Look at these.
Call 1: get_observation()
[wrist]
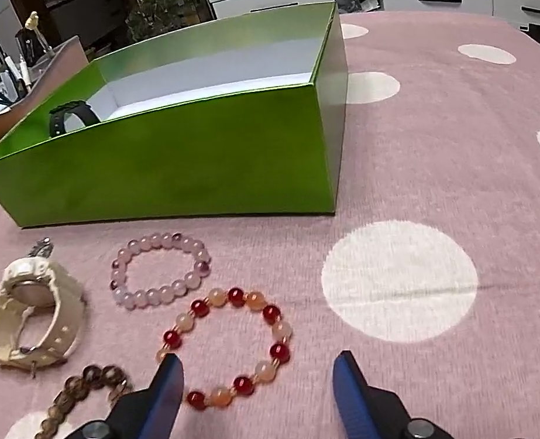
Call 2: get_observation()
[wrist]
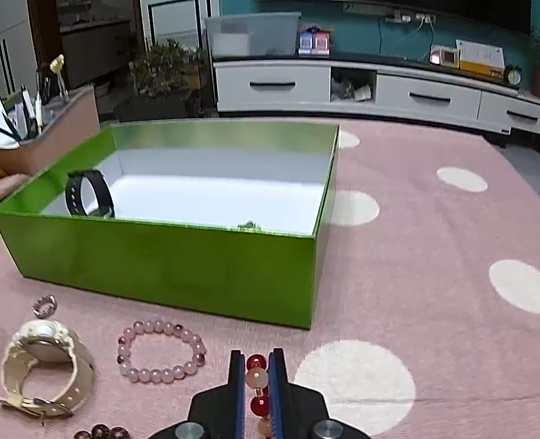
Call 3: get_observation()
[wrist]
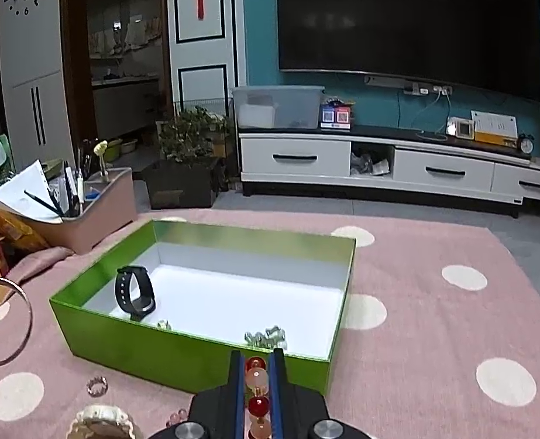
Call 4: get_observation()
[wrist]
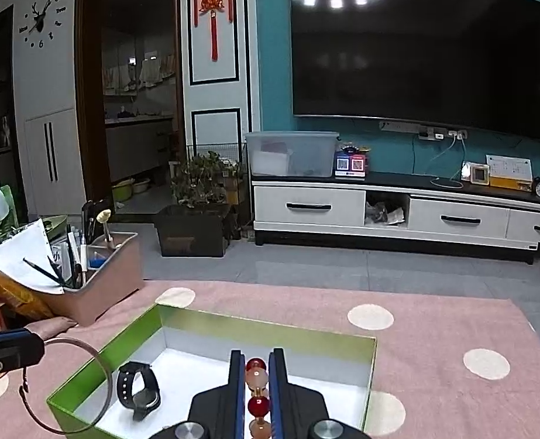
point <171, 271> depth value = 1.77 m
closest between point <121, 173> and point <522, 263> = point <522, 263>
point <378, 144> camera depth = 2.06 m
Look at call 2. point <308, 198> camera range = 0.37 m
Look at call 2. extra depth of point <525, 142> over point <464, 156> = 1.37 m
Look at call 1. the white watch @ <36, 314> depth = 0.19 m
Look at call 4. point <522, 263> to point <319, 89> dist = 1.57 m
